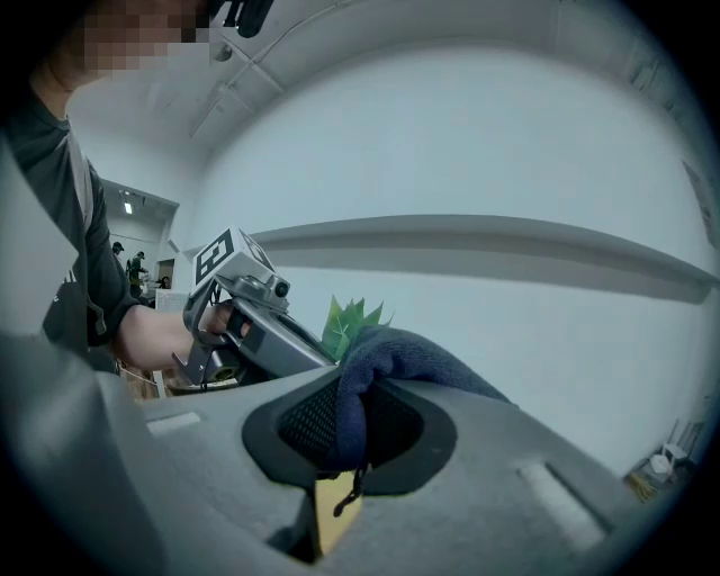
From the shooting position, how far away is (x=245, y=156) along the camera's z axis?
3.366 ft

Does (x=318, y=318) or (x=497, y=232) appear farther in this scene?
(x=318, y=318)

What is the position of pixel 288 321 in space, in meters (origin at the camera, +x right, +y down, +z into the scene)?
(-0.076, 0.039, 0.175)

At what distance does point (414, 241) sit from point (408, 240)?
0.075 feet

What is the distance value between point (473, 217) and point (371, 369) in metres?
0.532

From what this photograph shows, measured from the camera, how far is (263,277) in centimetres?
17.0

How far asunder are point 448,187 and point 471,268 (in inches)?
11.45

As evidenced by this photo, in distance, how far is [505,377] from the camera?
448 millimetres

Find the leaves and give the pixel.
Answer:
[351,317]

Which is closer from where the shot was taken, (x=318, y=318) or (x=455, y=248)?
(x=455, y=248)

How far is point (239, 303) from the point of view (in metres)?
0.126

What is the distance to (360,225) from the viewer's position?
0.618 meters

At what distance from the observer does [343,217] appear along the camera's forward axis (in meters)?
0.578

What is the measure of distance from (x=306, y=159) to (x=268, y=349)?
90.4 centimetres

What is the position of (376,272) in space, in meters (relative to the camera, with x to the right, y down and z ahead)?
(0.072, -0.052, 0.689)

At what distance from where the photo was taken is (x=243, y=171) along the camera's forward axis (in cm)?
98.8

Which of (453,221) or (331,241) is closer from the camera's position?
(453,221)

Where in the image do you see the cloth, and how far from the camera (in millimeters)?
(395, 366), 84 millimeters

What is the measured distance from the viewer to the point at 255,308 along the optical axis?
0.132 meters
